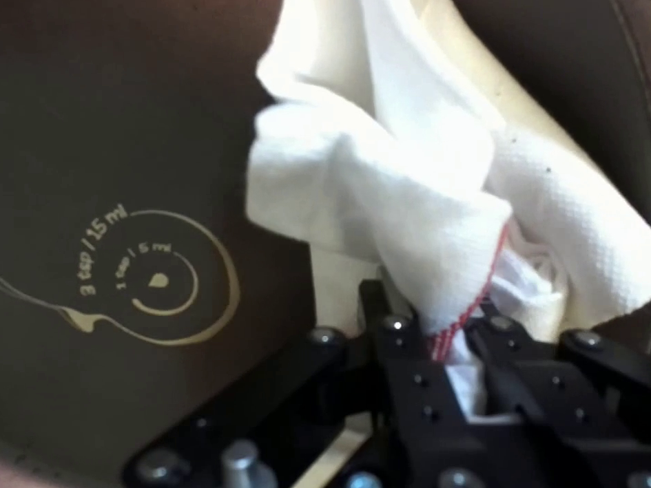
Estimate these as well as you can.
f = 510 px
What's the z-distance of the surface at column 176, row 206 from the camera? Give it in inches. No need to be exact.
7 inches

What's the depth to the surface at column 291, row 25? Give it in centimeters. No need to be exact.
14 centimeters

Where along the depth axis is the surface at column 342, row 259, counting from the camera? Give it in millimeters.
161 millimeters

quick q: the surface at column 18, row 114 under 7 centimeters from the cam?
no

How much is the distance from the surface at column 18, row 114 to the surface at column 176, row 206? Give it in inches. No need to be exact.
2 inches

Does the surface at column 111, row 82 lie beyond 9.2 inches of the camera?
no

